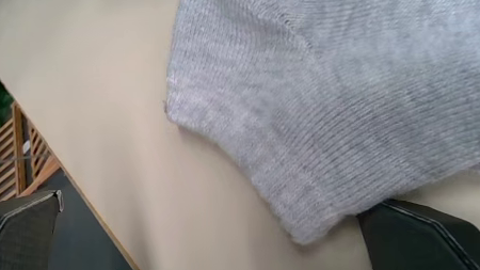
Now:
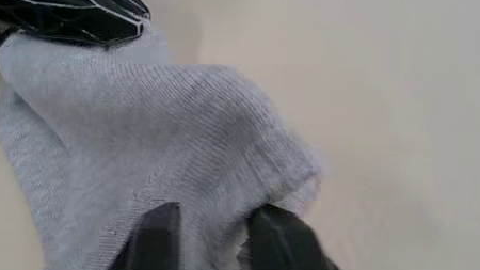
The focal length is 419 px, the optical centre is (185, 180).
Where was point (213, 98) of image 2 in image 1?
moved
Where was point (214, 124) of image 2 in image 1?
moved
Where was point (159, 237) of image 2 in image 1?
on the gripper
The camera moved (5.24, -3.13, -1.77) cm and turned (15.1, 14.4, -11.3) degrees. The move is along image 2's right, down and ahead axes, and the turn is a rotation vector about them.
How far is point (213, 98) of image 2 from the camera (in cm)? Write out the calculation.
In image 1: it moved, so can't triangulate
Depth ~ 10.2 cm
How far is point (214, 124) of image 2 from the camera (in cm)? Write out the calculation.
In image 1: it moved, so can't triangulate
Depth ~ 10.4 cm
